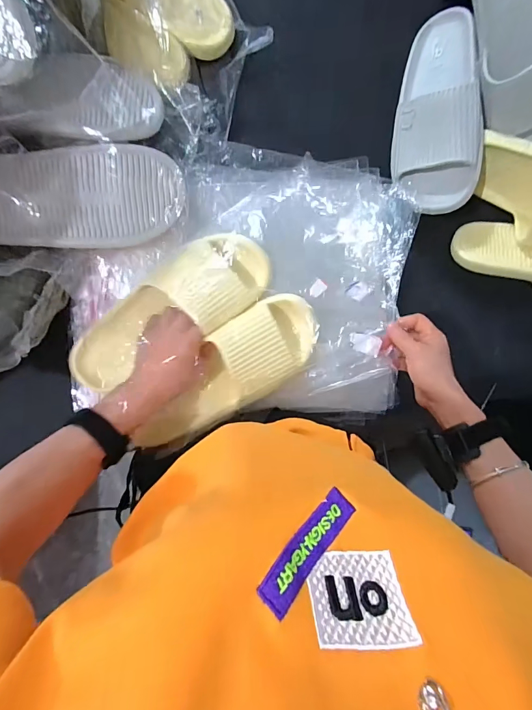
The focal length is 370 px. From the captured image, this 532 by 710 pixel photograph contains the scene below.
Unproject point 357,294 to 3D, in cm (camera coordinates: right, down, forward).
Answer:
(11.8, -7.9, 47.3)

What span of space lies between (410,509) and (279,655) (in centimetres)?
11.2

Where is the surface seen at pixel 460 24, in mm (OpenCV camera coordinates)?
(262, -446, 485)

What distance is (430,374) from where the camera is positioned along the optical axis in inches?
16.35

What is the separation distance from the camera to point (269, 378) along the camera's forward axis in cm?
44.3

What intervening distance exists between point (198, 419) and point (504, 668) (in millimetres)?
369

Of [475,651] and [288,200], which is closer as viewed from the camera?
[475,651]

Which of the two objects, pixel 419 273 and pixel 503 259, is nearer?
pixel 503 259

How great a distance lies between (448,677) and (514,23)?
2.114 ft

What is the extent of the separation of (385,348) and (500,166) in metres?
0.306

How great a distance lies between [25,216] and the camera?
15.73 inches

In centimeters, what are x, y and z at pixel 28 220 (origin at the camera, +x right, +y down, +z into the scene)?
(-25.4, -14.4, 40.1)

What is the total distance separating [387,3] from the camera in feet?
2.059

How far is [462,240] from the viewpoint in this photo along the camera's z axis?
0.521m

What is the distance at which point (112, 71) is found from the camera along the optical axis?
0.409 meters

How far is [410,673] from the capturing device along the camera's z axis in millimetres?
142

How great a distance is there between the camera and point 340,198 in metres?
0.468

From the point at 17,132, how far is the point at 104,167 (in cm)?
8.1

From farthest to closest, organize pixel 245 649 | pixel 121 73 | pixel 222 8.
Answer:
pixel 222 8 > pixel 121 73 > pixel 245 649

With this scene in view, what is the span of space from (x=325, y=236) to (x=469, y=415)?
26.7cm

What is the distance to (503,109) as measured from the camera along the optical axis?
460 mm

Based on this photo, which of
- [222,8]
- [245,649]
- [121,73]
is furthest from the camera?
[222,8]

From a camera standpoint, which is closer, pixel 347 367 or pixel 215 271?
pixel 215 271
